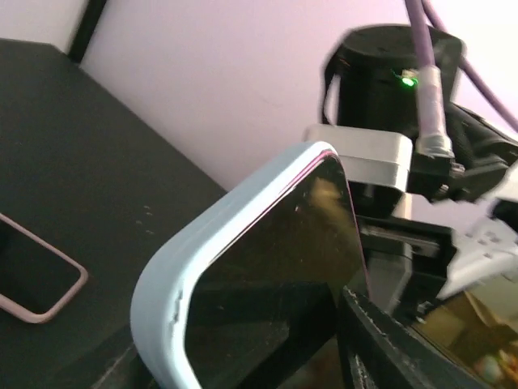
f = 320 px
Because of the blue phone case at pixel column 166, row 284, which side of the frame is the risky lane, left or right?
left
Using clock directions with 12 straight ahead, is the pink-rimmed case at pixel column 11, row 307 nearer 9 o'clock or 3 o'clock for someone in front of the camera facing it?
3 o'clock
